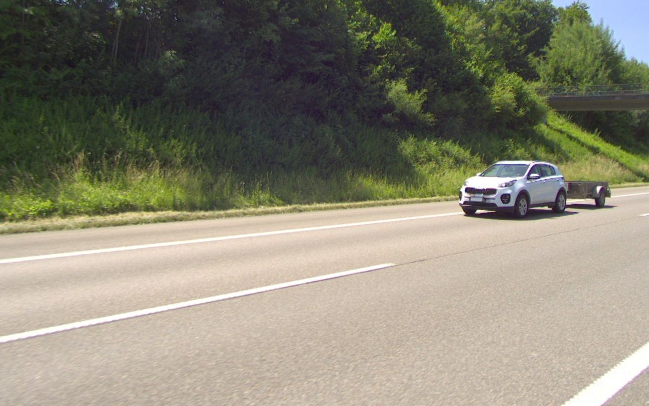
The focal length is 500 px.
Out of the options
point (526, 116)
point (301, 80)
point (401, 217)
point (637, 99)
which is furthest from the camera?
point (637, 99)

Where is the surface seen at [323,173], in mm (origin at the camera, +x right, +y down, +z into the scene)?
(-38, -1304, 22788)

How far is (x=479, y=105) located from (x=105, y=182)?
2982cm

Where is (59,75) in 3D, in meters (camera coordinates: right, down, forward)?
(-9.92, -4.58, 18.00)

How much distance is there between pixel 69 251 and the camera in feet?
27.5

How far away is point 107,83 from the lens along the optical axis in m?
19.4

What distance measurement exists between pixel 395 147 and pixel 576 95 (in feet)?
108

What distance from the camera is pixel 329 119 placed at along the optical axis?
26835 millimetres

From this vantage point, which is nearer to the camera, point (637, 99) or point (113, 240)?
point (113, 240)

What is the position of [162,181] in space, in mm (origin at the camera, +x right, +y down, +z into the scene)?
(-5472, -703, 16576)

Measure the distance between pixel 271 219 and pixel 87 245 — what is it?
17.6 ft

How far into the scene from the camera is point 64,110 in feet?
58.5

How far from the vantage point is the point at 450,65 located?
37.4m

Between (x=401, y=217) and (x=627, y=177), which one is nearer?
(x=401, y=217)

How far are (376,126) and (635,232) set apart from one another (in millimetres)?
20135

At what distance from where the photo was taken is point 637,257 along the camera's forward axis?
27.4 feet

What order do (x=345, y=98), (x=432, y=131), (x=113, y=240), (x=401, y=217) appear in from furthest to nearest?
(x=432, y=131)
(x=345, y=98)
(x=401, y=217)
(x=113, y=240)

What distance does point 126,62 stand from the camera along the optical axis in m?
20.1

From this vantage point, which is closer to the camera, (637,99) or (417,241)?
(417,241)

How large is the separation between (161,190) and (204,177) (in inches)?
108

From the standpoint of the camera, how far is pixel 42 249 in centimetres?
854

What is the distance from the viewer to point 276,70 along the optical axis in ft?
79.8

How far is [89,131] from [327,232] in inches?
424
